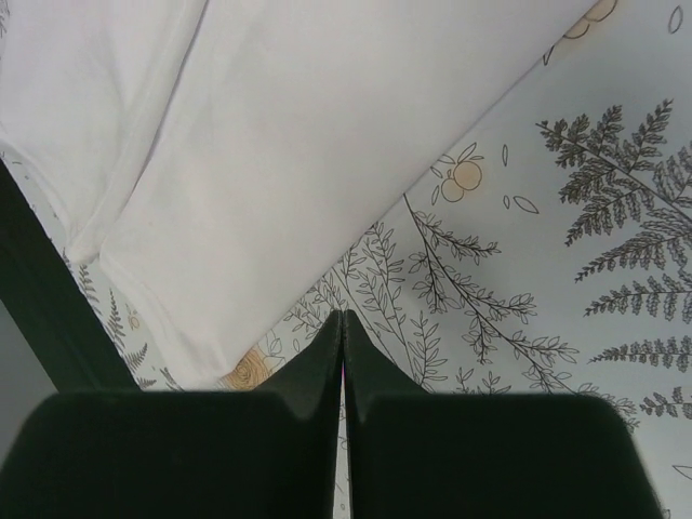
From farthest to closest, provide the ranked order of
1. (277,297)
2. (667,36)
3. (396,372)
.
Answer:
1. (277,297)
2. (667,36)
3. (396,372)

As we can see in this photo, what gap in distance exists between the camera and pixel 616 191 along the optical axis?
12.9 cm

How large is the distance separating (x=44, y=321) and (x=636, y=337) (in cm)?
39.3

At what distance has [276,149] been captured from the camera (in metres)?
0.182

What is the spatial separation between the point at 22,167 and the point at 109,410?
0.328 metres

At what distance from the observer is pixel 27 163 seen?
27.8cm

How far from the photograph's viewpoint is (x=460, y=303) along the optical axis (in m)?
0.165

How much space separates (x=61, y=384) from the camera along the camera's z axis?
0.361m

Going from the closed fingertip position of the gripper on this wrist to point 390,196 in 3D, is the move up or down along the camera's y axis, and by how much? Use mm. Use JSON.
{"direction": "up", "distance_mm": 45}

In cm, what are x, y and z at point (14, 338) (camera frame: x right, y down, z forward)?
(-29.9, 6.7, 37.8)

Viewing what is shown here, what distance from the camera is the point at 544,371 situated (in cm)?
15.7

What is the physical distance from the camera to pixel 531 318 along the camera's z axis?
0.503ft

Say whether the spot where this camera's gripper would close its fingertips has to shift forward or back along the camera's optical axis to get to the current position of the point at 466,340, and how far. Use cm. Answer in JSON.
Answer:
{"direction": "forward", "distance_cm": 1.9}

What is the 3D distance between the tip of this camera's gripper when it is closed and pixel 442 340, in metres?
0.049

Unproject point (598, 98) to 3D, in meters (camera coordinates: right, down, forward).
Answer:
(0.074, -0.049, 0.124)

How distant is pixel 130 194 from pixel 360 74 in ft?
0.508

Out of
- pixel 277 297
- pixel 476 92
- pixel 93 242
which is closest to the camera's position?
pixel 476 92

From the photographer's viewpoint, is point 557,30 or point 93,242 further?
point 93,242

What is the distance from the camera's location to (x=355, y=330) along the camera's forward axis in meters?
0.122

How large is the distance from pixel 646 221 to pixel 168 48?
20.3cm

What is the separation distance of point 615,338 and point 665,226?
4.0 cm

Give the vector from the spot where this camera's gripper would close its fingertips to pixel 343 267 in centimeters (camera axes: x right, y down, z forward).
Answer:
(0.0, -1.8, 3.6)

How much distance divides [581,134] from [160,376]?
27.5cm

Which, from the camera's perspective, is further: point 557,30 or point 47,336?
point 47,336

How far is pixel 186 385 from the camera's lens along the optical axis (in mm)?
272

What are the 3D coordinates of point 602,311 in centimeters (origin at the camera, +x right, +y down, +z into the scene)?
(8.6, 1.6, 14.1)

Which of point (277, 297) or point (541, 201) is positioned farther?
point (277, 297)
